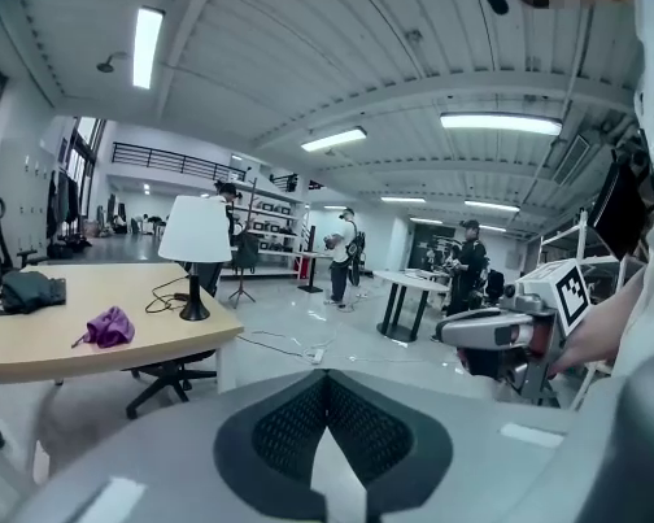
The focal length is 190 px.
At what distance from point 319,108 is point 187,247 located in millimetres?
2920

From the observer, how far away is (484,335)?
0.161 m

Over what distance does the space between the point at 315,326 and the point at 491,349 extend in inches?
89.51

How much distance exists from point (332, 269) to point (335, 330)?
45.72 inches

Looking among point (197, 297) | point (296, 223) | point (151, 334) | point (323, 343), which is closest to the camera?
point (151, 334)

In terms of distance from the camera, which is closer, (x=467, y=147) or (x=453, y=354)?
(x=453, y=354)

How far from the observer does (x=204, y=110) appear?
2421mm

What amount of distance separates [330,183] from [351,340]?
436.2 centimetres

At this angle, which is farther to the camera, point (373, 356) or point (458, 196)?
point (458, 196)

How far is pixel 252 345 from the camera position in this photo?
1630mm

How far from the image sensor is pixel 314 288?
3.939 m

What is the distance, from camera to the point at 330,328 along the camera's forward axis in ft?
7.482

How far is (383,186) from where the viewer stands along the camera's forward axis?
16.962ft

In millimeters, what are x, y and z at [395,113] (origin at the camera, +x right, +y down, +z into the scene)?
(906, -1978, 2207)

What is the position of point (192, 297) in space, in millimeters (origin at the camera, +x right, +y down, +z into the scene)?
(-408, 107, 517)

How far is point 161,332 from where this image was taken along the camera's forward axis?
0.394m

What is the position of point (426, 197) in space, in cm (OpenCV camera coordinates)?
(271.1, -176.2, 494.7)

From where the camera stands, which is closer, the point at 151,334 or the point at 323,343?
the point at 151,334

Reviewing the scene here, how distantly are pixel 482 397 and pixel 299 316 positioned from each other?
87.26 inches

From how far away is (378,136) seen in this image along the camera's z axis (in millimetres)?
2923

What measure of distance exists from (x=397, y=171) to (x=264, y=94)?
292.5 centimetres

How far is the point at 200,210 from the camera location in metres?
0.436

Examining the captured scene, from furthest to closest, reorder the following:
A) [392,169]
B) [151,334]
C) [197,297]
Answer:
[392,169] → [197,297] → [151,334]
